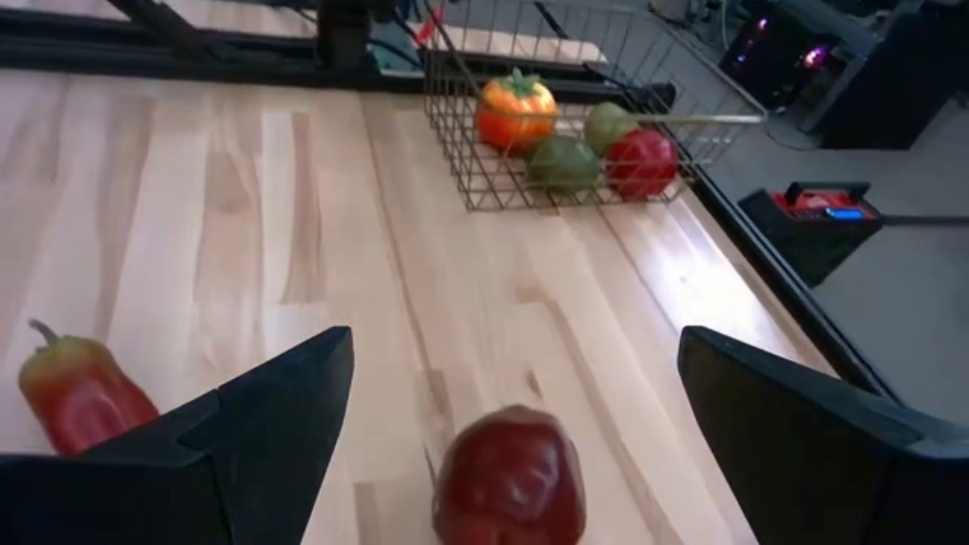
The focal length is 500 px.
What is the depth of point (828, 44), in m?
2.710
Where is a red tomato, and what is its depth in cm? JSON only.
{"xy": [641, 156], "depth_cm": 48.6}
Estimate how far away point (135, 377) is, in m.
0.281
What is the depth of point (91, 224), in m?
0.342
